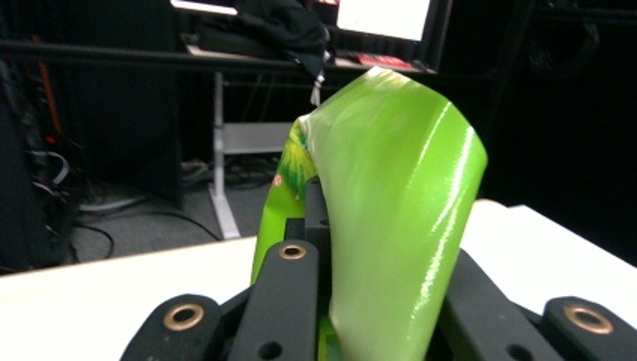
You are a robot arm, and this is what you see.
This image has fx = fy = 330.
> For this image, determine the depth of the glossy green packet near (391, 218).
~6.5 centimetres
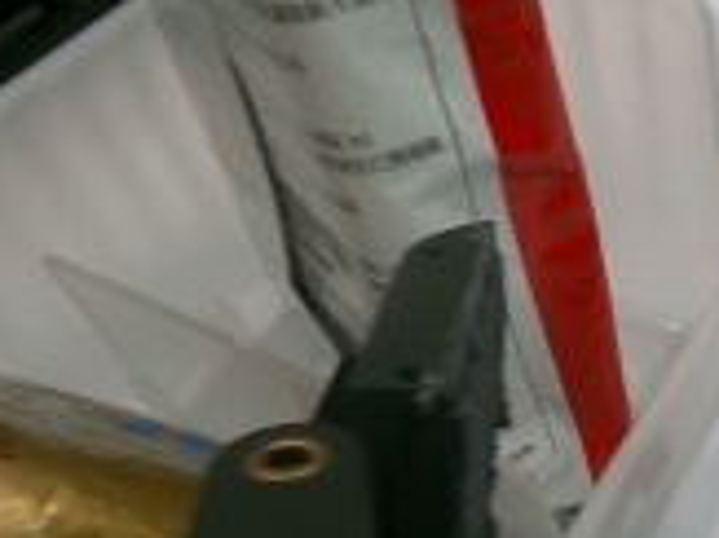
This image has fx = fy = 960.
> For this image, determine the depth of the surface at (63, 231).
~22.8 centimetres
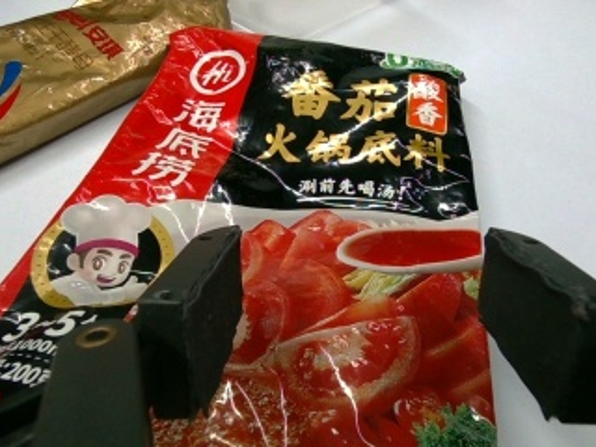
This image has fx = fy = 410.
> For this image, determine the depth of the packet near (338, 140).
~16.5 centimetres
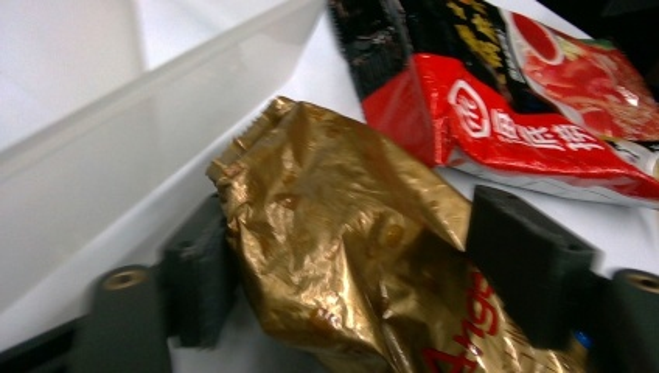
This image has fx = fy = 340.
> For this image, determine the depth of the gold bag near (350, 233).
~7.6 centimetres
